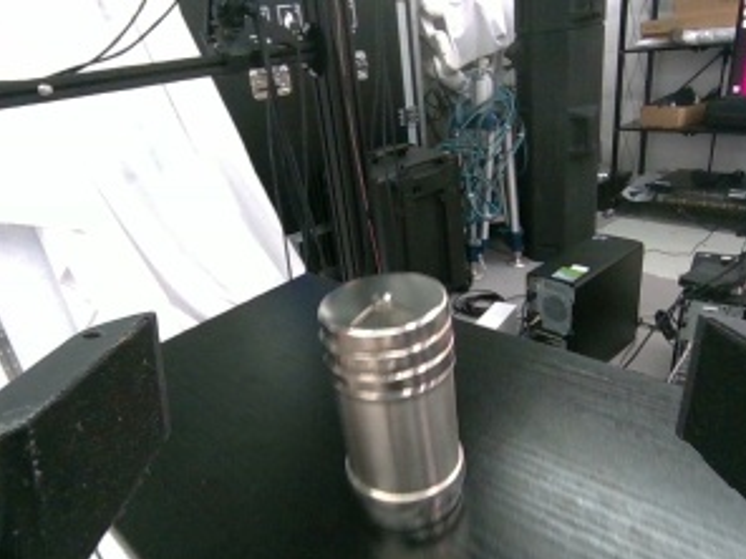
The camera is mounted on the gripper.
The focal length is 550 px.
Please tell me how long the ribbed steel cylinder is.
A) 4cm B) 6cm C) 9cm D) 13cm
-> C
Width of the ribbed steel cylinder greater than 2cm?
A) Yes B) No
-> A
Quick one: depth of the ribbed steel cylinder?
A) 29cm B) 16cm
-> B
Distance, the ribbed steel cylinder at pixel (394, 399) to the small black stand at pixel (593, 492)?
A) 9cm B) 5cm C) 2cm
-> A
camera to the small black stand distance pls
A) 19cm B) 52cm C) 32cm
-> A
